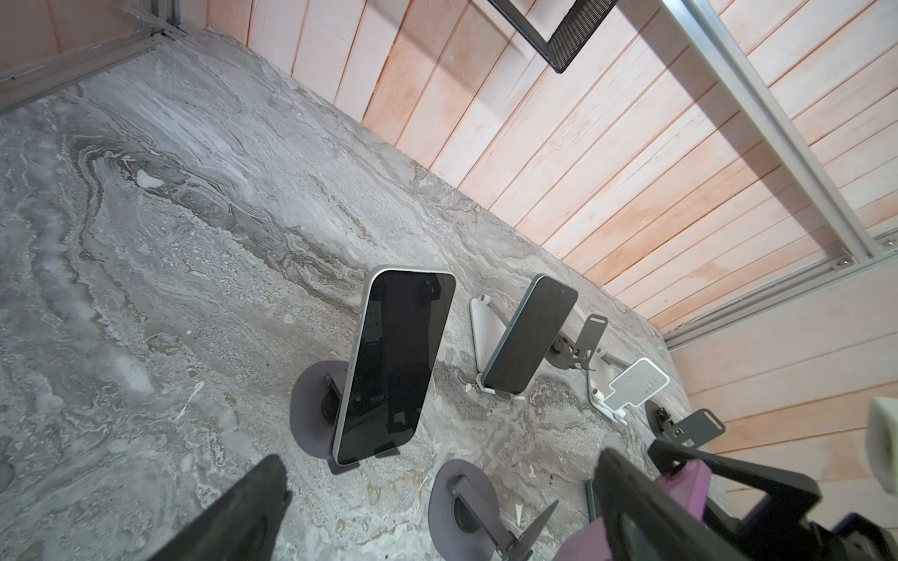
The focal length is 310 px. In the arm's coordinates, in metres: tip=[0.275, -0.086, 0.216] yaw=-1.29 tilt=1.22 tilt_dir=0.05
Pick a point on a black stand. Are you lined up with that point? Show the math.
Black stand: pixel (316, 396)
Where the gripper would land if lowered vertically: (287, 528)
Offset right in the image ≈ -0.002 m
Offset up in the image ≈ 0.091 m
Image right, in the arm's axes = (cos(yaw), sin(yaw)) = (cos(-1.29), sin(-1.29)) = (0.277, -0.961)
Image up, in the arm's axes = (-sin(yaw), cos(yaw)) = (0.961, 0.277)
Move = offset right * image right + offset up * image up = -0.002 * (0.277, -0.961) + 0.091 * (0.961, 0.277) = (0.087, 0.027) m
New position = tip + move = (0.275, -0.086) + (0.087, 0.027) = (0.362, -0.059) m
Length of the move = sqrt(0.087^2 + 0.027^2) = 0.091 m
Lined up (within 0.02 m)? 0.091 >= 0.02, so no
